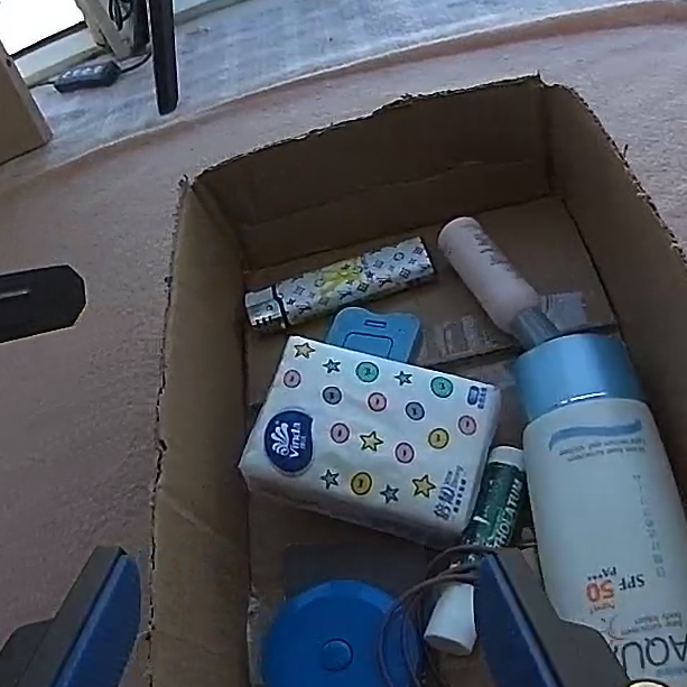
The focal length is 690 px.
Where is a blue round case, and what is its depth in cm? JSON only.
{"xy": [328, 653], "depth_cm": 20.1}
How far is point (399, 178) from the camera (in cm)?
29.4
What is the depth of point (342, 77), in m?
0.41
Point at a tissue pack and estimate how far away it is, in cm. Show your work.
Location: (369, 451)
Edge pixels: (261, 407), (482, 470)
Apparent size = √((482 − 261)² + (470 − 407)²) = 230 px
Actual size ≈ 7.4 cm
Depth = focal length × actual size / apparent size = 690 × 7.4 / 230 = 22.2 cm
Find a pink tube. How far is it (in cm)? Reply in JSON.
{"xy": [486, 267], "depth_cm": 25.5}
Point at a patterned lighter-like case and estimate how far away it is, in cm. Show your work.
Location: (341, 293)
Edge pixels: (248, 316), (429, 256)
Apparent size = √((429 − 248)² + (316 − 256)²) = 191 px
Actual size ≈ 8.1 cm
Depth = focal length × actual size / apparent size = 690 × 8.1 / 191 = 29.3 cm
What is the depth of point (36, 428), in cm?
32.8
